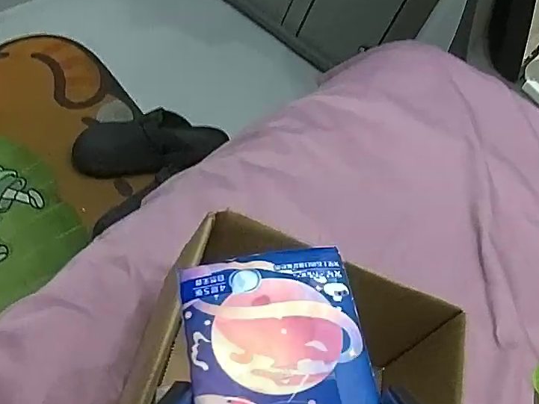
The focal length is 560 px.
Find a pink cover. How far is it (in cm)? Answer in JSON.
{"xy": [486, 184], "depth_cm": 52.2}
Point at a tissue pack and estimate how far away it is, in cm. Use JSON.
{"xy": [284, 375], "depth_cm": 14.2}
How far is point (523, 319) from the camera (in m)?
0.449
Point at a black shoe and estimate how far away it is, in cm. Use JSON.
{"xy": [142, 143], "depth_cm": 94.9}
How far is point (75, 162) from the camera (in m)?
0.933
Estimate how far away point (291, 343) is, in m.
0.148
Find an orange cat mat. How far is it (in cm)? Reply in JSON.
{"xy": [37, 80], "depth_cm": 102.3}
